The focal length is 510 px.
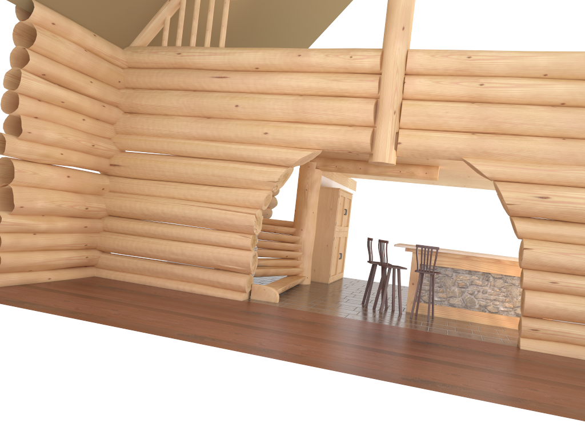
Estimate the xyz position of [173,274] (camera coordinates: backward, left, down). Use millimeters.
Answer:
(-9283, 2172, 1000)

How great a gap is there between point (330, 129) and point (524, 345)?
4.50 meters

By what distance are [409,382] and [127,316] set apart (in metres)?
3.73

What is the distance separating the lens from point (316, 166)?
12031mm

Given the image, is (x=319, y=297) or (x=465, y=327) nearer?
(x=465, y=327)

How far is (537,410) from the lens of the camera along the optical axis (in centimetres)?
480

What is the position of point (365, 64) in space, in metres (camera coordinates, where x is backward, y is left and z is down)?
(-8.42, -1.22, -2.58)

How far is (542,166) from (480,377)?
3.59 meters

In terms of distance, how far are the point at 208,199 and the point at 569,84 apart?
613 cm

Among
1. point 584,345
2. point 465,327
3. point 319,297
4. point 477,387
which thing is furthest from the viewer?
point 319,297

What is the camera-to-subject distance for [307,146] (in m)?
8.71

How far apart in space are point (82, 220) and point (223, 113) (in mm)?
3236

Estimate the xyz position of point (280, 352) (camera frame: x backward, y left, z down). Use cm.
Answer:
(-577, 14, 152)

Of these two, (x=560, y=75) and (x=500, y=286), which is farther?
(x=500, y=286)

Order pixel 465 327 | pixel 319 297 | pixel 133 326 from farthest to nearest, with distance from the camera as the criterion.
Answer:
1. pixel 319 297
2. pixel 465 327
3. pixel 133 326

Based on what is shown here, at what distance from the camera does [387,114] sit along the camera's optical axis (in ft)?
26.7

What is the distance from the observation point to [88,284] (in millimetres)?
8705

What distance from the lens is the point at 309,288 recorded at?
11332 millimetres

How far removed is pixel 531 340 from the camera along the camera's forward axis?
751cm

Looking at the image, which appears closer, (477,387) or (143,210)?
(477,387)

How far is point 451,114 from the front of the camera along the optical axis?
26.1 feet

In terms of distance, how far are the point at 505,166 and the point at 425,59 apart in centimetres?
212

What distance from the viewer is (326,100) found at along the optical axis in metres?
8.55
